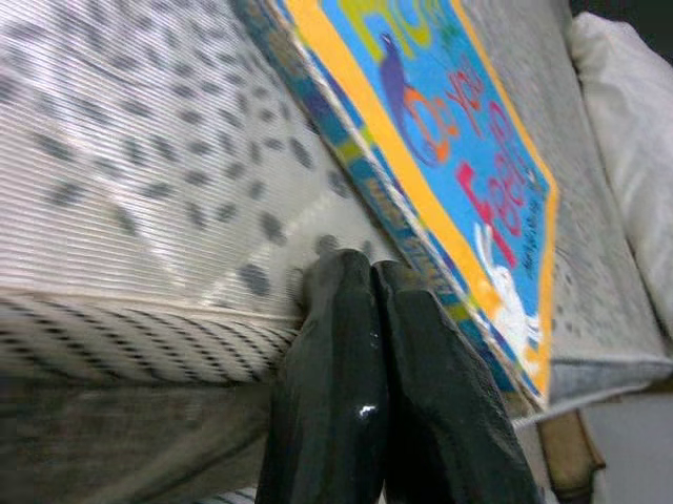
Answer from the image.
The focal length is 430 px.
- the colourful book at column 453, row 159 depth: 0.16m
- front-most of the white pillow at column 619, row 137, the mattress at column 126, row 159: the mattress
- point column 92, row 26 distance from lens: 0.08m
